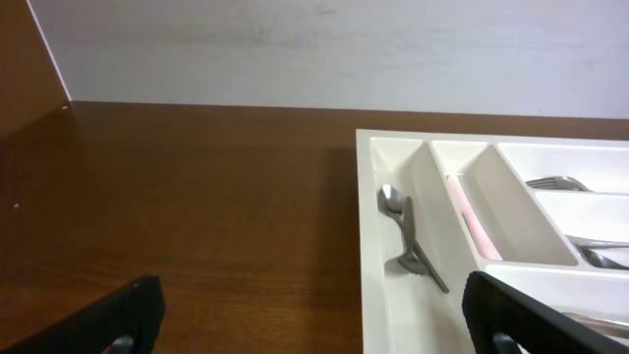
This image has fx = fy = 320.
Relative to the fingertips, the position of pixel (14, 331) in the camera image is lower.
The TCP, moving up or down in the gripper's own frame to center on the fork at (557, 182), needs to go 11.1 cm down.
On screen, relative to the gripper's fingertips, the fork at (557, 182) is higher.
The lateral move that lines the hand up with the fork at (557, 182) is 30.8 cm right.
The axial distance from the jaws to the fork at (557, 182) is 29.0 cm.
